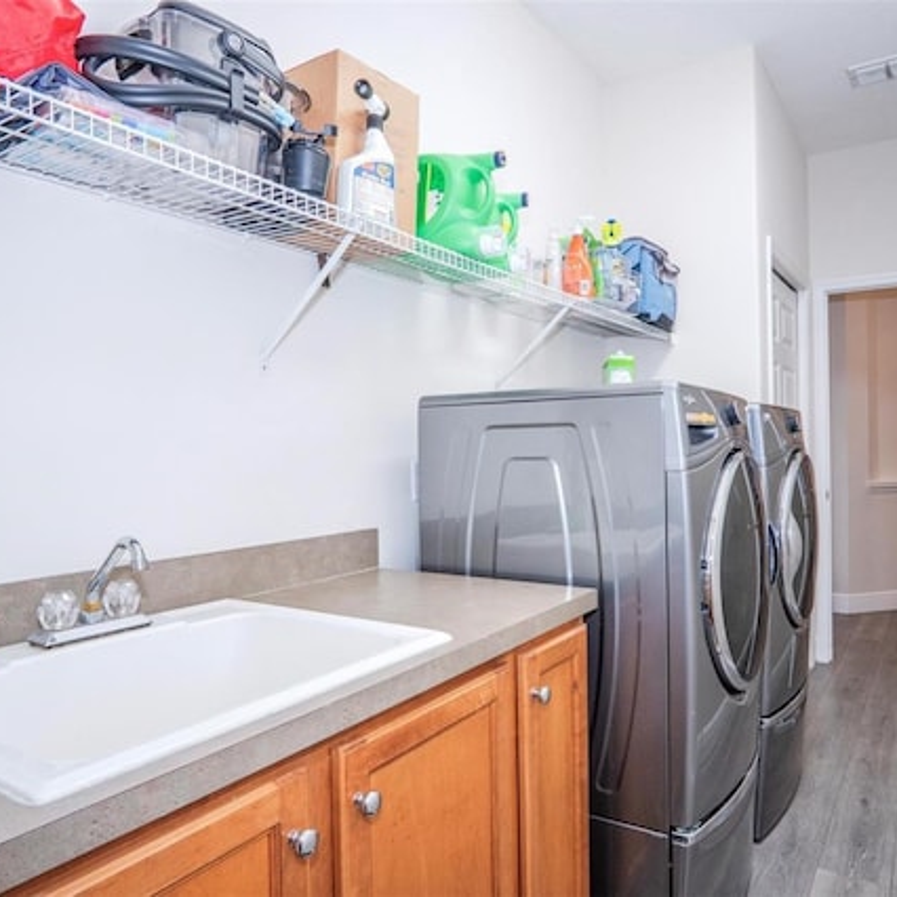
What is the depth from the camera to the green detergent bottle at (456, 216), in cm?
179.2
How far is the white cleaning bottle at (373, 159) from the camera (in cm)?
147.9
